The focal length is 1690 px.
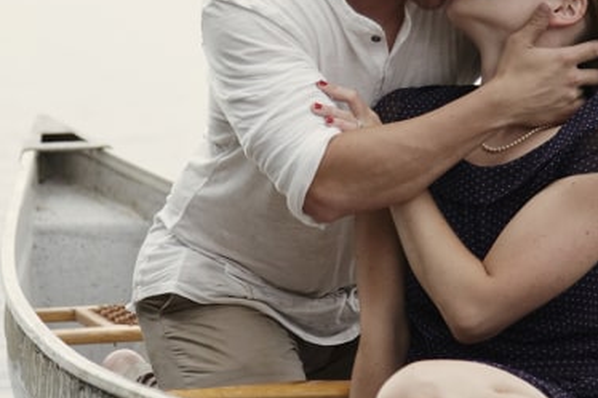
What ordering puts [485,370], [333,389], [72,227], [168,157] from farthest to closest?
[168,157] > [72,227] > [333,389] > [485,370]

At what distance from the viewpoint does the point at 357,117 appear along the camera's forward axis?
4298mm

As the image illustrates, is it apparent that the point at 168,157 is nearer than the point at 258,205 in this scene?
No

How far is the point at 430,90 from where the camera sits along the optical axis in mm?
4510

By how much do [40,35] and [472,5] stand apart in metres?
44.1

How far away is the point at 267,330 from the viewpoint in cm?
491

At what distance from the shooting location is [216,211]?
483cm

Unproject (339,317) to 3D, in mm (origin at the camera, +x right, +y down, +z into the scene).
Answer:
(123, 356, 5074)

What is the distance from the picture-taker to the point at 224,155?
15.7 ft

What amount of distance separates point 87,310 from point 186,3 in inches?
2368

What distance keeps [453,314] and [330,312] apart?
1.10 meters

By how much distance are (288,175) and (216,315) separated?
794mm

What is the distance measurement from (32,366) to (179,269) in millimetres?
1241

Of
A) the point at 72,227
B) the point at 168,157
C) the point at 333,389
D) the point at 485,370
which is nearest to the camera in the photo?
the point at 485,370

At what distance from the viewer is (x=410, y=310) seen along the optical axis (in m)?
4.35

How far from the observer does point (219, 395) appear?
15.1 feet

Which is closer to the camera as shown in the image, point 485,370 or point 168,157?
point 485,370

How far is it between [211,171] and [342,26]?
0.60 metres

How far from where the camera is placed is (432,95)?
448 cm

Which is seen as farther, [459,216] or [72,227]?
[72,227]

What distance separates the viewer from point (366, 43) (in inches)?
180

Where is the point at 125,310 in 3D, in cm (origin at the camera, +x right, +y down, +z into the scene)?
(-74, 47, 716)

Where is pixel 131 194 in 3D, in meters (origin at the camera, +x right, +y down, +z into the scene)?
(-0.87, -0.03, 8.76)
